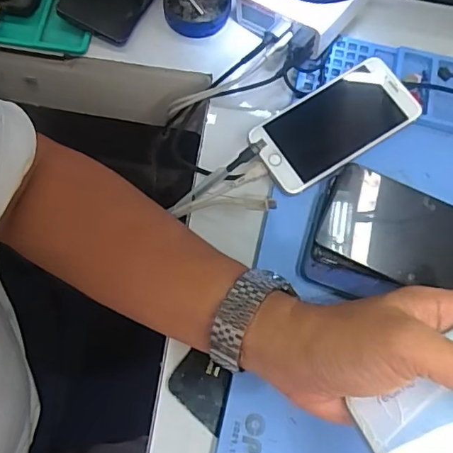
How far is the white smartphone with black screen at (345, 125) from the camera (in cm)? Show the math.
Endpoints: (265, 168), (402, 83)
Real span ≈ 13.1 cm
Span in the image = √((402 - 265)² + (168 - 83)²) = 161 px
Focal length ≈ 500 px
Depth = focal length · real span / span in the image = 500 · 13.1 / 161 = 40.7 cm
